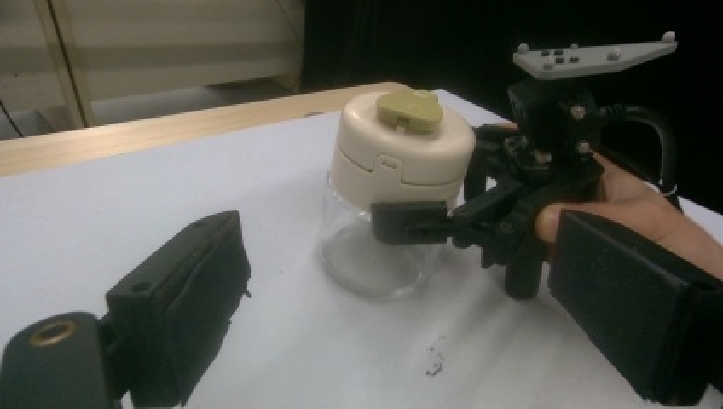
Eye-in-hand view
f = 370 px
Where along the depth axis is the cream plastic lid located at x=404, y=138, counting from the camera? Measure in inches. Return JSON.
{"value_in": 7.3}

Can you estimate how wide the cream plastic lid located at x=404, y=138 actually is? Measure in inches. Return JSON.
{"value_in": 2.9}

